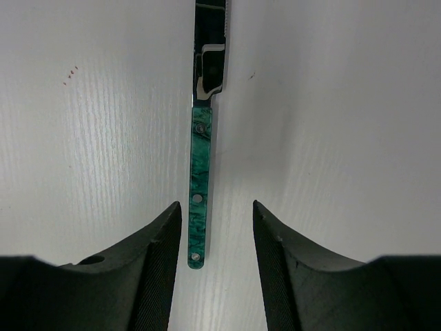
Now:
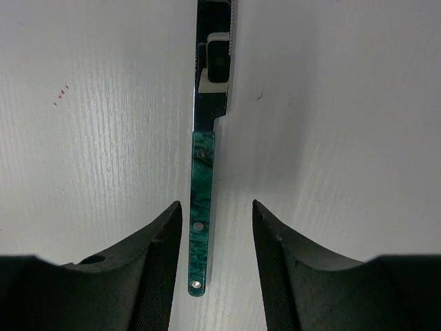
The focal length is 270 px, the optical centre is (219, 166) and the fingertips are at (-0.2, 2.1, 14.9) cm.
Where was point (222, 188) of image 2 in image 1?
[218, 162]
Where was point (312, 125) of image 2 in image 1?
[301, 102]
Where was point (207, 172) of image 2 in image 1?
[205, 146]
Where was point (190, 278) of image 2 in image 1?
[190, 251]
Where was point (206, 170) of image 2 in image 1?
[205, 143]
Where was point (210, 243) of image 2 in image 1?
[208, 215]
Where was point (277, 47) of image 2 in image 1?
[268, 31]
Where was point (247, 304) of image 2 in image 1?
[244, 277]
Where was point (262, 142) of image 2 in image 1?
[255, 118]
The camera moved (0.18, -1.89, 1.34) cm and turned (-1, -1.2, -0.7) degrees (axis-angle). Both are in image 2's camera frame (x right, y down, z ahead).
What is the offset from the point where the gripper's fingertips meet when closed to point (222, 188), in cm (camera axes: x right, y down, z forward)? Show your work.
Match in image 1: (218, 162)
Lens distortion: small
With the camera's turn undone = (218, 162) rotated by (1, 1.2, 0.7) degrees = (224, 157)
Shift in y = 157 - 188 = -31 px
Pixels from centre = 157 - 166 = -9 px
Depth = (focal length * move down - pixels from centre * move ahead) / shift = (270 * (-1.89) - (-9) * 1.34) / (-31) = (-510.3 - (-12.06)) / (-31) = -498.24 / (-31) = 16.1 cm
Right of the camera = (x - centre x) * depth / focal length = (222 - 219) * 16.1 / 270 = 0.2 cm
Down from the camera = (y - centre y) * depth / focal length = (188 - 166) * 16.1 / 270 = 1.3 cm
From the fingertips = (right, down, depth) - fingertips = (0.2, 1.3, 16.1) - (-0.2, 2.1, 14.9) = (0.4, -0.8, 1.2) cm
Would the fingertips close on that exact spot? maybe
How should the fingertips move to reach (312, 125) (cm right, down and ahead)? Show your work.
Match in image 1: (301, 102)
Lens distortion: small
With the camera's turn undone = (301, 102) rotated by (1, 1.2, 0.7) degrees = (308, 98)
Shift in y = 98 - 125 = -27 px
Pixels from centre = 98 - 166 = -68 px
Depth = (focal length * move down - pixels from centre * move ahead) / shift = (270 * (-1.89) - (-68) * 1.34) / (-27) = (-510.3 - (-91.12)) / (-27) = -419.18 / (-27) = 15.5 cm
Right of the camera = (x - centre x) * depth / focal length = (312 - 219) * 15.5 / 270 = 5.3 cm
Down from the camera = (y - centre y) * depth / focal length = (125 - 166) * 15.5 / 270 = -2.4 cm
From the fingertips = (right, down, depth) - fingertips = (5.3, -2.4, 15.5) - (-0.2, 2.1, 14.9) = (5.5, -4.5, 0.6) cm
Would the fingertips close on that exact spot? no
